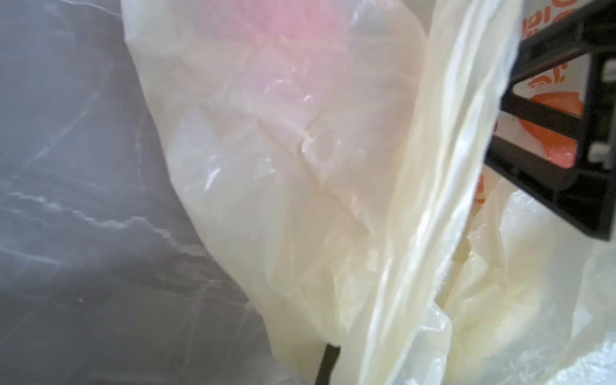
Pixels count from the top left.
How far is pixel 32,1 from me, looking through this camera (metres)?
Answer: The depth is 0.132 metres.
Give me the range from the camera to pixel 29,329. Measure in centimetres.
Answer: The camera is 10.7 centimetres from pixel 29,329.
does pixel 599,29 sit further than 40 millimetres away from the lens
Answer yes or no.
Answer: yes
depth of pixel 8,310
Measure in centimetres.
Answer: 10.7 centimetres.
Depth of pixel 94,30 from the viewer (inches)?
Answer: Pixel 94,30 sits about 5.4 inches away.
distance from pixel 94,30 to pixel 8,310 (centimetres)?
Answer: roughly 10.6 centimetres
